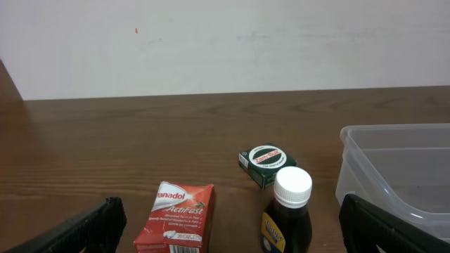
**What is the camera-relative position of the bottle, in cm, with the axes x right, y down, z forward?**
(5.2, 8.9, 19.8)

